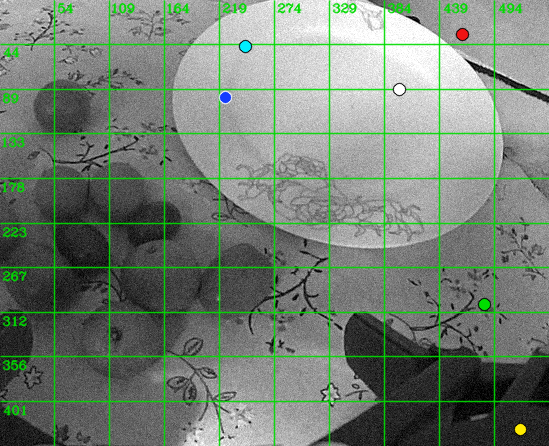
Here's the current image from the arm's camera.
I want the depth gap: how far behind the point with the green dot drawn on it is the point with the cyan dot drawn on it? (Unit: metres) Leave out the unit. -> 0.060
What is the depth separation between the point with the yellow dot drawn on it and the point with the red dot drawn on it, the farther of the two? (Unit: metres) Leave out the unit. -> 0.979
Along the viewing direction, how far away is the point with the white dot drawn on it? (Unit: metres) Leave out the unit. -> 0.301
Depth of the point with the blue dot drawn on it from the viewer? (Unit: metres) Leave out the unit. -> 0.280
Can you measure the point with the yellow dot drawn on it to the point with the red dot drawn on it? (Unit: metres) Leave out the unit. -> 1.169
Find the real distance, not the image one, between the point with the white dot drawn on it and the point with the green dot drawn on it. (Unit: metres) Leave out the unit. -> 0.146
